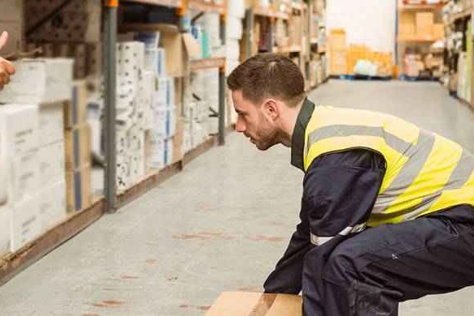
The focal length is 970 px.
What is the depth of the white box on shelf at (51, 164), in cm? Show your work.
Opposite edges: (49, 144), (51, 183)
Real size ≈ 21.2 cm
Size in pixels = √((51 − 49)² + (183 − 144)²) = 39 px
Depth = focal length × real size ÷ size in pixels = 970 × 21.2 ÷ 39 = 527.3 cm
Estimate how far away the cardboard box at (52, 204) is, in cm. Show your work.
Opposite edges: (63, 176), (43, 231)
Real size ≈ 31.9 cm
Size in pixels = √((63 − 43)² + (231 − 176)²) = 59 px
Depth = focal length × real size ÷ size in pixels = 970 × 31.9 ÷ 59 = 524.5 cm
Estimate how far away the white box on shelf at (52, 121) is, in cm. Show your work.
Opposite edges: (51, 104), (51, 143)
Real size ≈ 21.3 cm
Size in pixels = 143 − 104 = 39 px
Depth = focal length × real size ÷ size in pixels = 970 × 21.3 ÷ 39 = 529.8 cm
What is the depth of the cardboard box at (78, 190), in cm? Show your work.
Opposite edges: (77, 168), (78, 212)
Real size ≈ 26.2 cm
Size in pixels = √((78 − 77)² + (212 − 168)²) = 44 px
Depth = focal length × real size ÷ size in pixels = 970 × 26.2 ÷ 44 = 577.6 cm
